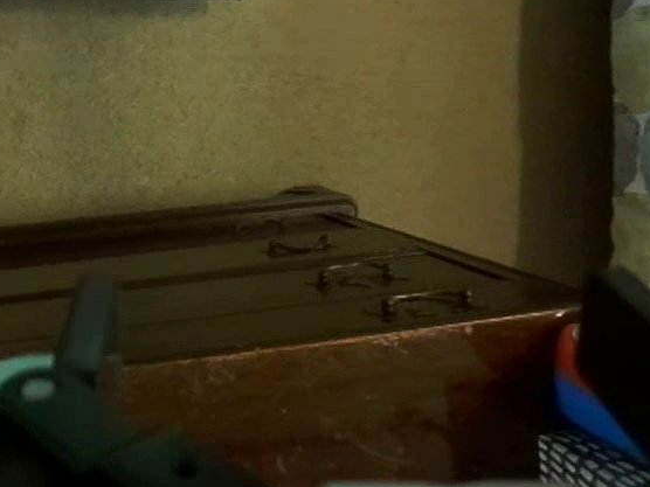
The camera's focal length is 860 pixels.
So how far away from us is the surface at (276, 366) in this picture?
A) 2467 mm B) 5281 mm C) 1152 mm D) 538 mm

D

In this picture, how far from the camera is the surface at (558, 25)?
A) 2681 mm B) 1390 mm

B

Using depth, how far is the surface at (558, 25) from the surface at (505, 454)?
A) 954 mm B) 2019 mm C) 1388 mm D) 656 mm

A

